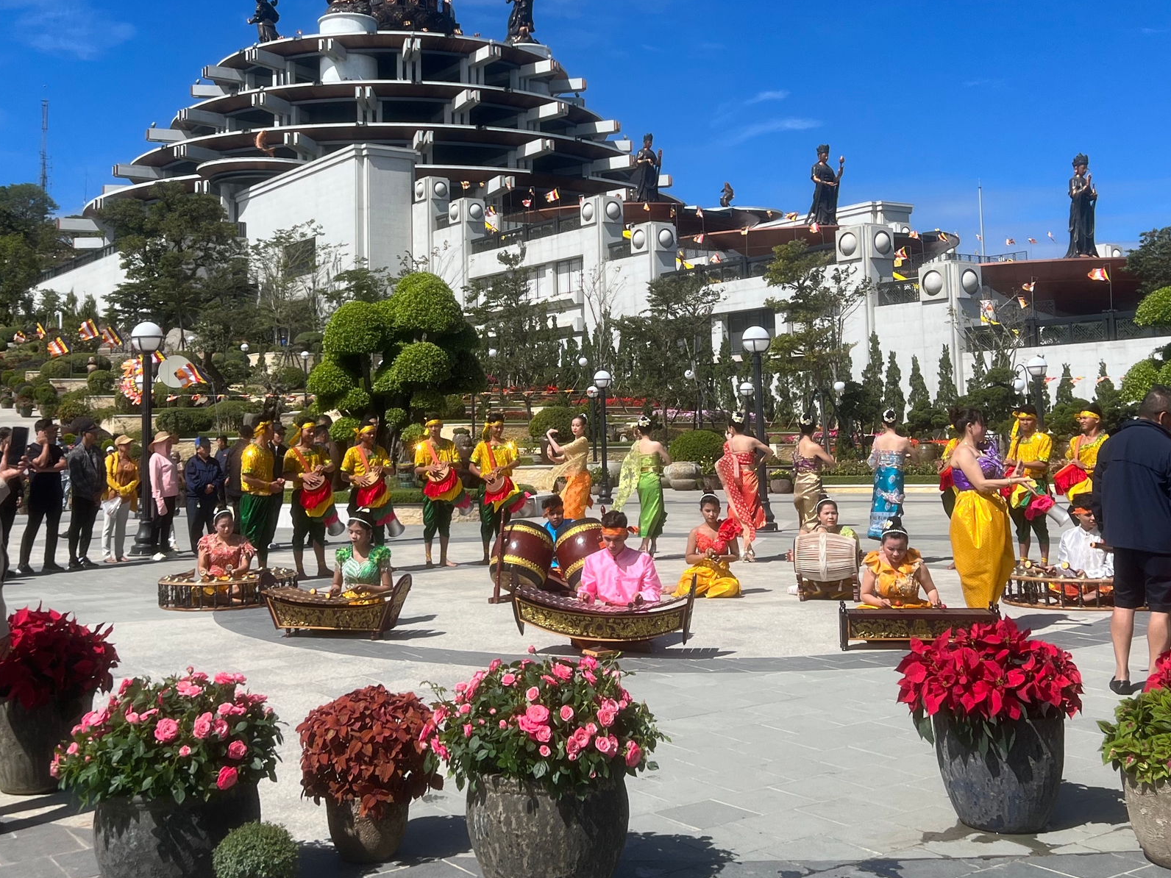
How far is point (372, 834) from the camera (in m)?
5.16
